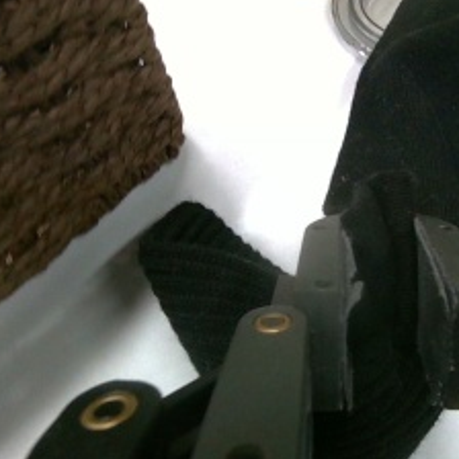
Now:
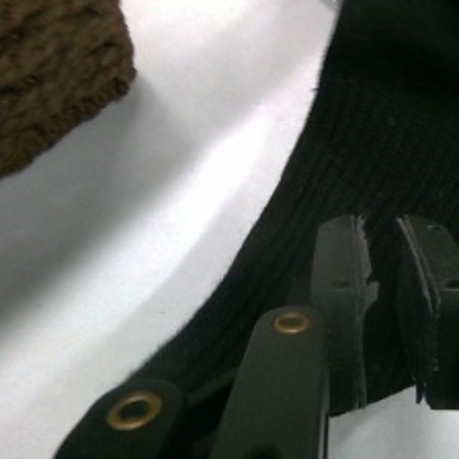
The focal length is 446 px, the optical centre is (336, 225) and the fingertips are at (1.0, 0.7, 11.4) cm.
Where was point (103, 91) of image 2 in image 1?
[157, 157]
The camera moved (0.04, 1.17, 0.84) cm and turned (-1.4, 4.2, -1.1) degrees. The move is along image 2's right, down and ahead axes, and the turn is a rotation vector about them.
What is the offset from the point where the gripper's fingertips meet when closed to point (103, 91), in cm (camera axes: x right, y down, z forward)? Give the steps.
Same point in image 1: (157, 157)
Lens distortion: small
Without the rotation = (157, 157) rotated by (1.4, -4.2, 1.1) degrees = (118, 139)
Disparity in y = 139 − 91 = 48 px
Pixels from centre = 139 − 225 = -86 px
Depth = (focal length × move down − pixels from centre × move ahead) / disparity = (446 × 1.17 − (-86) × 0.84) / 48 = (521.82 − (-72.24)) / 48 = 594.06 / 48 = 12.4 cm
Right of the camera = (x − centre x) × depth / focal length = (103 − 336) × 12.4 / 446 = -6.5 cm
Down from the camera = (y − centre y) × depth / focal length = (91 − 225) × 12.4 / 446 = -3.7 cm
From the fingertips = (right, down, depth) − fingertips = (-6.5, -3.7, 12.4) − (1.0, 0.7, 11.4) = (-7.5, -4.4, 1.0) cm
Between the fingers? no
